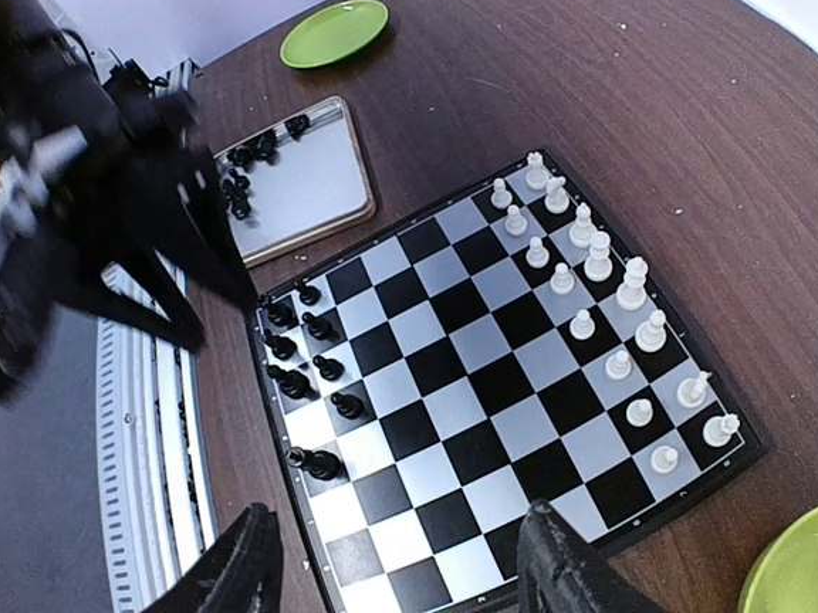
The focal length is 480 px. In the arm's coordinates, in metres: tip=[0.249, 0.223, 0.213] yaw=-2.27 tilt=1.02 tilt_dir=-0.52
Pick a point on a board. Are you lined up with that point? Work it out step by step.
Board: pixel (493, 413)
Going straight down, the gripper lands at: (491, 537)
Gap right in the image ≈ 0.007 m
Gap up in the image ≈ 0.076 m
Image right, in the arm's axes = (cos(yaw), sin(yaw)) = (cos(-2.27), sin(-2.27)) = (-0.644, -0.765)
Image up, in the arm's axes = (-sin(yaw), cos(yaw)) = (0.765, -0.644)
Move = gap right × image right + gap up × image up = 0.007 × (-0.644, -0.765) + 0.076 × (0.765, -0.644) = (0.054, -0.054) m
New position = tip + move = (0.249, 0.223) + (0.054, -0.054) = (0.303, 0.169) m
Length of the move = √(0.054² + (-0.054)²) = 0.076 m
Lined up (within 0.02 m)? 0.076 ≥ 0.02, so no
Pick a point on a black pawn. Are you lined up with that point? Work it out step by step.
Black pawn: pixel (348, 406)
Going straight down, the gripper lands at: (491, 537)
Gap right in the image ≈ -0.085 m
Gap up in the image ≈ 0.090 m
Image right, in the arm's axes = (cos(yaw), sin(yaw)) = (cos(-2.27), sin(-2.27)) = (-0.644, -0.765)
Image up, in the arm's axes = (-sin(yaw), cos(yaw)) = (0.765, -0.644)
Move = gap right × image right + gap up × image up = -0.085 × (-0.644, -0.765) + 0.090 × (0.765, -0.644) = (0.124, 0.007) m
New position = tip + move = (0.249, 0.223) + (0.124, 0.007) = (0.373, 0.230) m
Length of the move = √(0.124² + 0.007²) = 0.124 m
Lined up (within 0.02 m)? 0.124 ≥ 0.02, so no
